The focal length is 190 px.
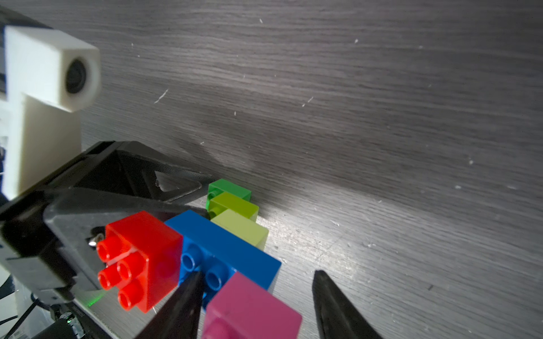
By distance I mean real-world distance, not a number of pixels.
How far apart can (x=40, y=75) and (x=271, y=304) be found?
140mm

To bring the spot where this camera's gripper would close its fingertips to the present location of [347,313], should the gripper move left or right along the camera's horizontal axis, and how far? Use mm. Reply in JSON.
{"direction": "right", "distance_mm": 29}

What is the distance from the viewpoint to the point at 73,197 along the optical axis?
0.102 metres

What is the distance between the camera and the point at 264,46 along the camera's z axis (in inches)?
5.42

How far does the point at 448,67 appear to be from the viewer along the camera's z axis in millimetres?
102

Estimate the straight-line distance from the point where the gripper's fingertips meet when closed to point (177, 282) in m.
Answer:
0.045

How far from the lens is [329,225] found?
0.471ft

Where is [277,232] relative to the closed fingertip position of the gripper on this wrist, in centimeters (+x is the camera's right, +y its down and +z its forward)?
(1.1, -0.1, 6.8)

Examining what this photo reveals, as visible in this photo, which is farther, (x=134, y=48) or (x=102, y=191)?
(x=134, y=48)

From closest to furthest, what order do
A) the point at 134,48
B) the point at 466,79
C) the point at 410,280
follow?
the point at 466,79
the point at 410,280
the point at 134,48

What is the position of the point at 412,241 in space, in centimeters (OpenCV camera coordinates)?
(9.7, 4.3, 12.4)

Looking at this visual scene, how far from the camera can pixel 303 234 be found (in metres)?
0.153

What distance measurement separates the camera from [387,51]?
0.111m

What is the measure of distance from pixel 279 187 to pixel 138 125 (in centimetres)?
16.6

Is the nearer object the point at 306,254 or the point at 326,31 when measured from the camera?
the point at 326,31

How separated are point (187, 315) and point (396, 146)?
0.454 ft

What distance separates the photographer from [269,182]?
157 mm

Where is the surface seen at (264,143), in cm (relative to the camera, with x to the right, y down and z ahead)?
(0.1, -2.0, 15.2)

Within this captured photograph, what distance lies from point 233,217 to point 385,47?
0.132m

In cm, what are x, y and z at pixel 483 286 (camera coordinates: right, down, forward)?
(13.1, 6.4, 11.3)

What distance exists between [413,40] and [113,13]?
0.260 meters

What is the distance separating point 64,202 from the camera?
0.099 m

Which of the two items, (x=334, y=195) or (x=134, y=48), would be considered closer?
(x=334, y=195)

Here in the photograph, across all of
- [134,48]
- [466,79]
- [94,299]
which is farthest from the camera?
[94,299]

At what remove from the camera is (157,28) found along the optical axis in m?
0.171

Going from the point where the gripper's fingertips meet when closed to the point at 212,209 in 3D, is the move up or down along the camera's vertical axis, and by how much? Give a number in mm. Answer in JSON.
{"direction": "up", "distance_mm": 26}

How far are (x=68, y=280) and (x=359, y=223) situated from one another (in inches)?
7.37
